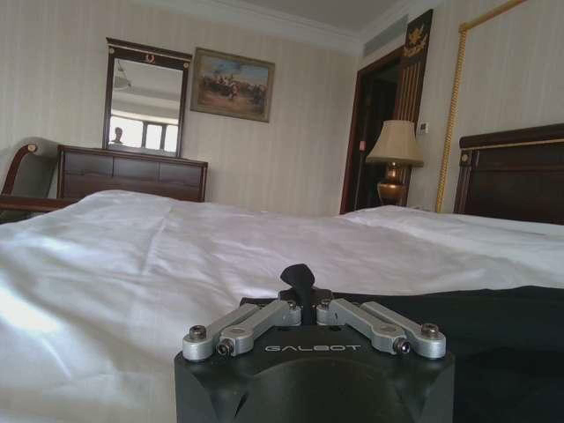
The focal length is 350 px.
sensor-to-surface at column 253, row 175 distance (m) = 3.68
sensor-to-surface at column 382, row 197 distance (m) = 2.71
sensor-to-surface at column 420, row 27 distance (m) = 2.82
